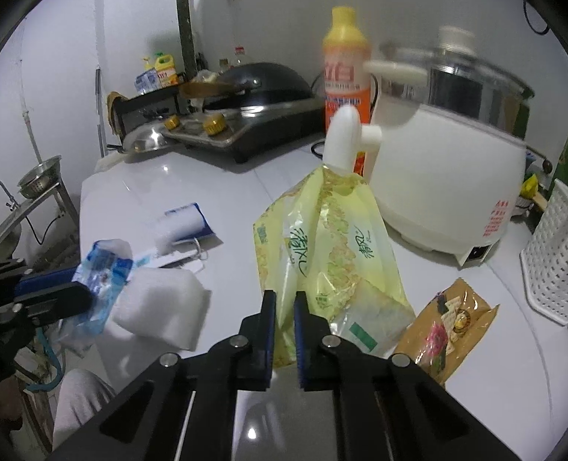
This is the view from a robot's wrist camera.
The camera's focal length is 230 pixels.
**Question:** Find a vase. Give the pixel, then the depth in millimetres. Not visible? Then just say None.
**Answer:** None

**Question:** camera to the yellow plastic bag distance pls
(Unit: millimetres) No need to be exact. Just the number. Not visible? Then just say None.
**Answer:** 124

